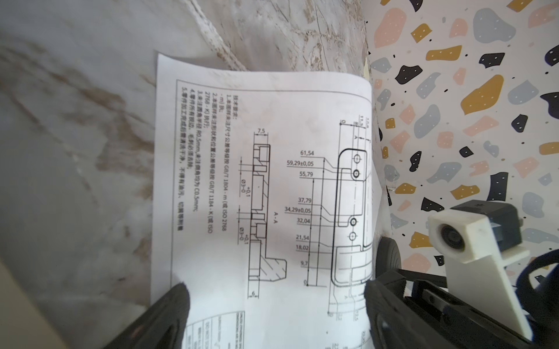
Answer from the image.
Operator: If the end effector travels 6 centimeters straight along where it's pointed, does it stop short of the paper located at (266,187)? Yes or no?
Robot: no
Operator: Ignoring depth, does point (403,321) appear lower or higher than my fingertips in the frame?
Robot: lower
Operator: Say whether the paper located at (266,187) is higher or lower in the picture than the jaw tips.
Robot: higher
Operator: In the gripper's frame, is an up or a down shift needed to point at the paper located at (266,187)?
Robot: up
